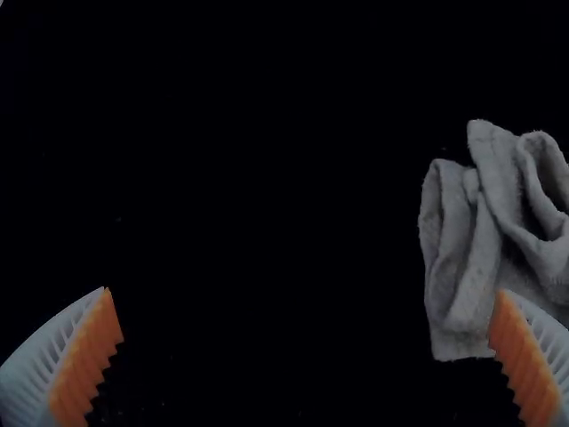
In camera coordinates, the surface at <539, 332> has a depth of 10.3 centimetres.
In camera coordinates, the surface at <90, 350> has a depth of 10.2 centimetres.
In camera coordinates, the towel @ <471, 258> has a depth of 18.6 centimetres.
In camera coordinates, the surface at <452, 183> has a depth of 20.2 centimetres.
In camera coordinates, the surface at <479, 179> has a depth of 19.7 centimetres.
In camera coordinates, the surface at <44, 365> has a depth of 8.8 centimetres.
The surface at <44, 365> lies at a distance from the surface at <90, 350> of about 1.6 centimetres.
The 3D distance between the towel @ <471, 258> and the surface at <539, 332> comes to 8.4 centimetres.
